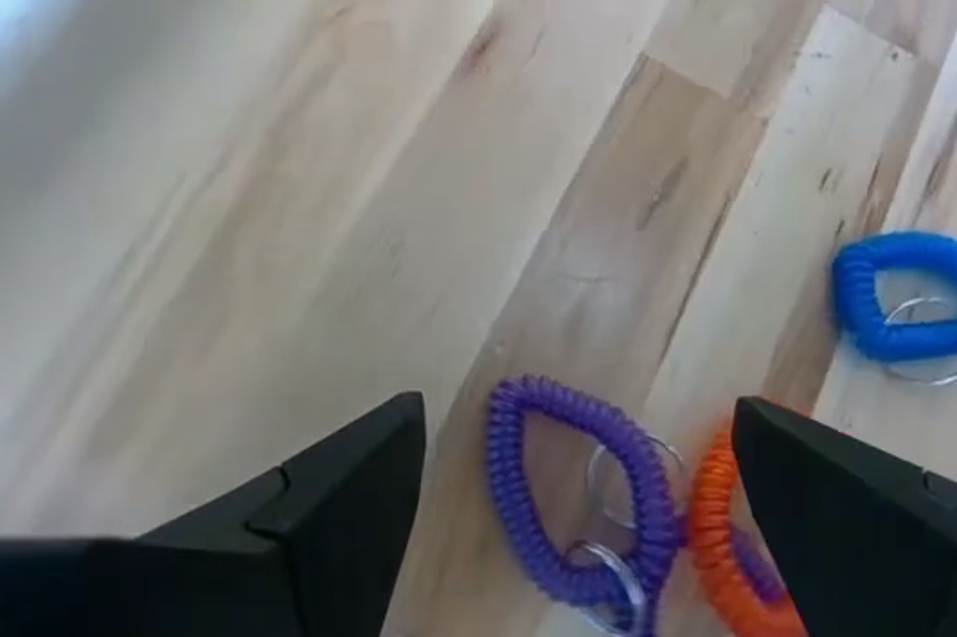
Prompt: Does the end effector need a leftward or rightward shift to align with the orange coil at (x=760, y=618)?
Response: Right.

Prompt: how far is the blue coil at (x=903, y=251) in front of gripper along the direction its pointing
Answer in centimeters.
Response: 6.6 cm.

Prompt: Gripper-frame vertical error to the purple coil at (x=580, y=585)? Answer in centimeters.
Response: 4.5 cm down.

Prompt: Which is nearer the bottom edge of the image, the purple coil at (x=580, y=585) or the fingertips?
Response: The purple coil at (x=580, y=585).

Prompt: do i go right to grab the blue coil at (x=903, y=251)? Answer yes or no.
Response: Yes.

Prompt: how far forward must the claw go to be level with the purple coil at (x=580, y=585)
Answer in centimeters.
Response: 0.8 cm.

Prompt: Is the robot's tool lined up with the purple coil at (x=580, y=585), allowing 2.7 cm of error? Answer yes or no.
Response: No.

